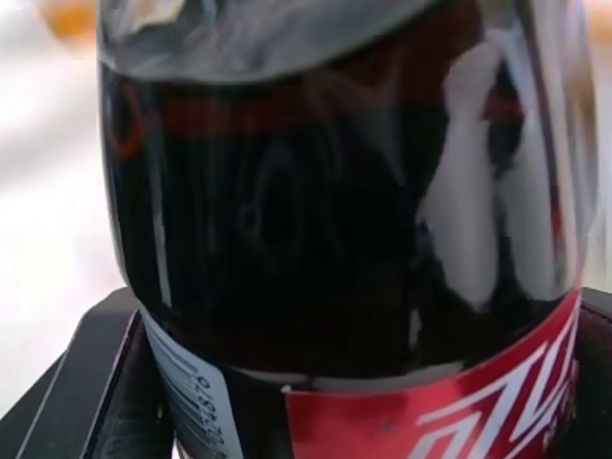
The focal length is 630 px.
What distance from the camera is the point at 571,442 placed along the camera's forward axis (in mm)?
78

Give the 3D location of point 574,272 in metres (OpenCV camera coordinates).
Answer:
(0.026, 0.004, 0.062)

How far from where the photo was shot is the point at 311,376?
5.5cm

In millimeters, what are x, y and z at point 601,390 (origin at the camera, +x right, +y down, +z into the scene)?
(34, 18, 73)

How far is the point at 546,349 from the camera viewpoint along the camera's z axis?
0.061 metres

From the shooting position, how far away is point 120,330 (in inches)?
2.72

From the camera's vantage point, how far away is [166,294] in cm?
5.9

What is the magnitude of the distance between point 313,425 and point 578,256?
30 mm

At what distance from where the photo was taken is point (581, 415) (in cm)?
7.7

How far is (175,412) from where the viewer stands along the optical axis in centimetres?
6.9

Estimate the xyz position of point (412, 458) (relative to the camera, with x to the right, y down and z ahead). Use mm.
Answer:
(10, 21, 58)

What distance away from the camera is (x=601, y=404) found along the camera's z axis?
0.238ft

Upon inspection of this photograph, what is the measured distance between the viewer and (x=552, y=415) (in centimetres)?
6.7
